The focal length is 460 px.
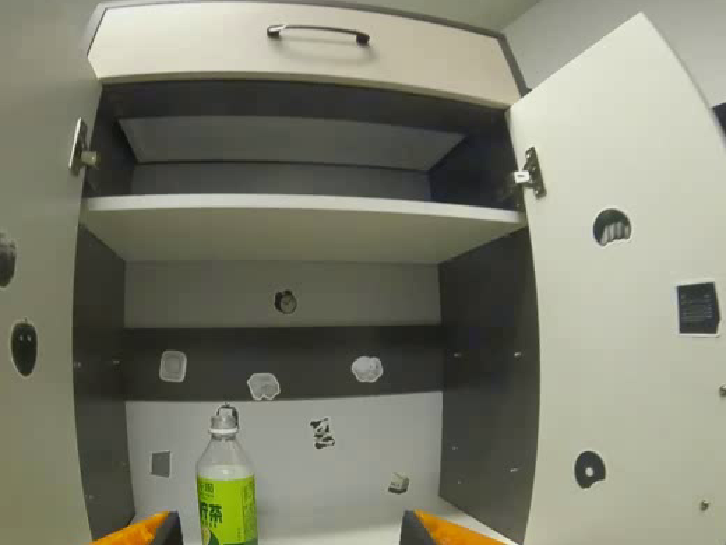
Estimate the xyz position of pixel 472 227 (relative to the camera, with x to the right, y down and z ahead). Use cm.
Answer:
(12.5, -5.9, 49.3)

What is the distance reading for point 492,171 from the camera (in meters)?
0.537

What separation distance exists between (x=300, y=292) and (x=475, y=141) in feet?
1.122

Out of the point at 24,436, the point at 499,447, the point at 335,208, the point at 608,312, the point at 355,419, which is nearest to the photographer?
the point at 24,436

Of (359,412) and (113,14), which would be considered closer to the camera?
(113,14)

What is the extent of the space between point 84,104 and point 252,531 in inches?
19.66

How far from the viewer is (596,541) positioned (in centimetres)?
28.9

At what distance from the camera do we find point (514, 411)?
0.469m

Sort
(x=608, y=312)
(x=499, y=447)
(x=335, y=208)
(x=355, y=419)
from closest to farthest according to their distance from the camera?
(x=608, y=312), (x=335, y=208), (x=499, y=447), (x=355, y=419)

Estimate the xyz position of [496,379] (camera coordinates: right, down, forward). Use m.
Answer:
(0.167, 0.142, 0.516)

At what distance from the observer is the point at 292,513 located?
1.829ft

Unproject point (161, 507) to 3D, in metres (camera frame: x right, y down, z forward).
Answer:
(-0.280, 0.382, 0.508)

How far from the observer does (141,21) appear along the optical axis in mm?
391

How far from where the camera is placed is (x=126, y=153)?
20.68 inches

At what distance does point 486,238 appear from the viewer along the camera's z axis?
0.538m

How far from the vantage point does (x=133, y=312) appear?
55.6cm

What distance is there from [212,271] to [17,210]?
38.0 centimetres

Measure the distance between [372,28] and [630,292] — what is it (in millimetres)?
420

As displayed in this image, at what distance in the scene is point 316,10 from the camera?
0.450m

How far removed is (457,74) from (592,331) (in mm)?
352

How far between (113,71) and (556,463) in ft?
2.070

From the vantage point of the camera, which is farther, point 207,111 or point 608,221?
point 207,111

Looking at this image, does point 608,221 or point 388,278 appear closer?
point 608,221
